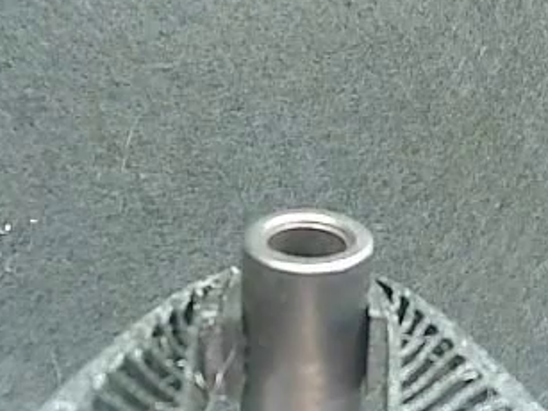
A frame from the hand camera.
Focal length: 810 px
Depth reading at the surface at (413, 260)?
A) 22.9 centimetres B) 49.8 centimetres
A)
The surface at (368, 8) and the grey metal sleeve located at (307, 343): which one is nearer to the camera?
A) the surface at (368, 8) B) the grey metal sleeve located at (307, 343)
B)
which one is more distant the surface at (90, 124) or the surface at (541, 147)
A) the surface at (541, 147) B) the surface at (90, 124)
A)
